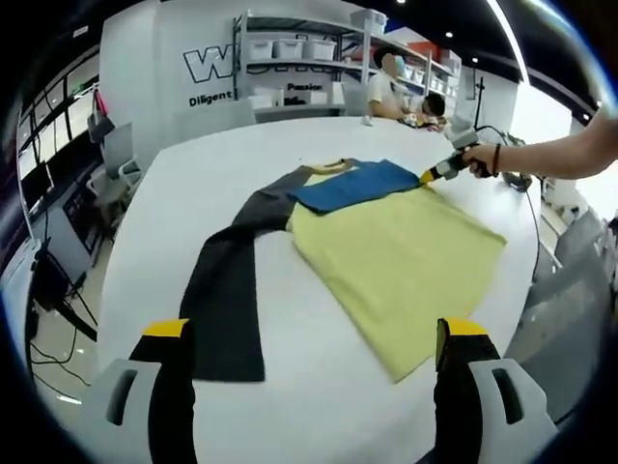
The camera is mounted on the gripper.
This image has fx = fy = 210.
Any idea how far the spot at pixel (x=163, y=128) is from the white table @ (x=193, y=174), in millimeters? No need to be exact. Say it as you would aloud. Two thousand one hundred forty-three millimetres
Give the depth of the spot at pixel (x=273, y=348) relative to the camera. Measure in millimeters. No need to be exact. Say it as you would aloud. One hundred seventy-four millimetres
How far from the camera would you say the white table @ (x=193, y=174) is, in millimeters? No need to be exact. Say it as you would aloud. Four hundred seventy-two millimetres
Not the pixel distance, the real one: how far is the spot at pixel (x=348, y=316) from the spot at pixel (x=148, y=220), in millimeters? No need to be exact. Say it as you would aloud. Four hundred eleven millimetres
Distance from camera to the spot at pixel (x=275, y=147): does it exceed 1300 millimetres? No
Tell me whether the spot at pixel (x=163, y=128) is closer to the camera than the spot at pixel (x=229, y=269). No
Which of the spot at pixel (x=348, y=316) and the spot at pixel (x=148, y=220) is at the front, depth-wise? The spot at pixel (x=348, y=316)
